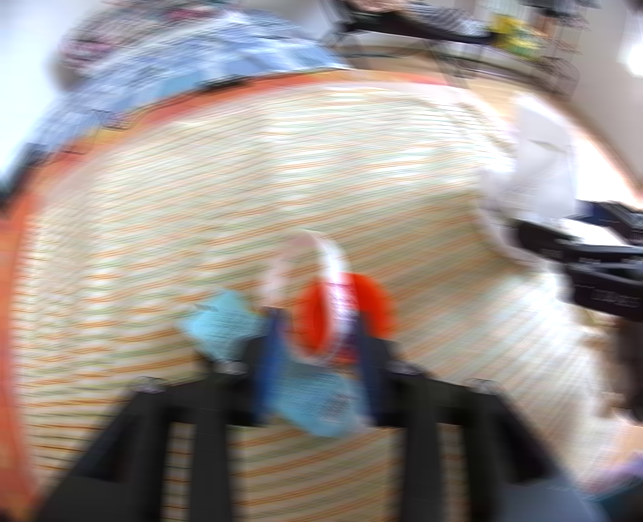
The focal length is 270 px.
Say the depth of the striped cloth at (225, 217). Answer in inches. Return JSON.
{"value_in": 7.0}
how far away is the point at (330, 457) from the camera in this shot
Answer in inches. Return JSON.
{"value_in": 4.4}
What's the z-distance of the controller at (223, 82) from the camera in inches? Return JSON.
{"value_in": 12.0}
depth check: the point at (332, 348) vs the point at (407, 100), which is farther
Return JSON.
{"value": "point at (407, 100)"}
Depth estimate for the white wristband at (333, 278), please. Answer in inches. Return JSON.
{"value_in": 4.6}
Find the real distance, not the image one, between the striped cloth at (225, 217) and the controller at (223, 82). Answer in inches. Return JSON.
{"value_in": 10.5}
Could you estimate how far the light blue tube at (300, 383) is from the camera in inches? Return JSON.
{"value_in": 4.7}
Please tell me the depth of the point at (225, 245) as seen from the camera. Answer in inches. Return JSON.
{"value_in": 6.6}
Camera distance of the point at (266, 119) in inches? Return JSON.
{"value_in": 9.1}
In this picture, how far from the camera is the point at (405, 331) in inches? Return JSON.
{"value_in": 5.9}
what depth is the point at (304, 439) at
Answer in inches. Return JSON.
{"value_in": 4.6}
